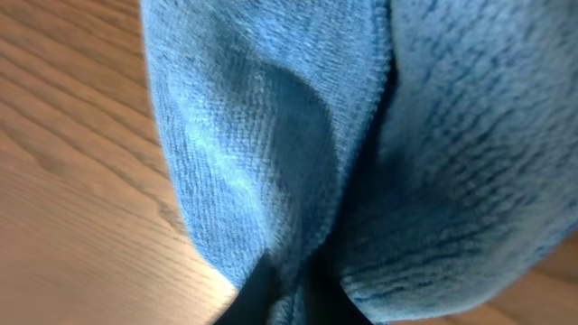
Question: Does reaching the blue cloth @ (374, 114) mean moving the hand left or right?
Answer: Right.

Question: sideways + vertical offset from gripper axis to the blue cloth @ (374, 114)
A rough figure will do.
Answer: Right 0.03 m; up 0.04 m.

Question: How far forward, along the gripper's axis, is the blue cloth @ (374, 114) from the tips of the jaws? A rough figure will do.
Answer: Roughly 0.03 m.

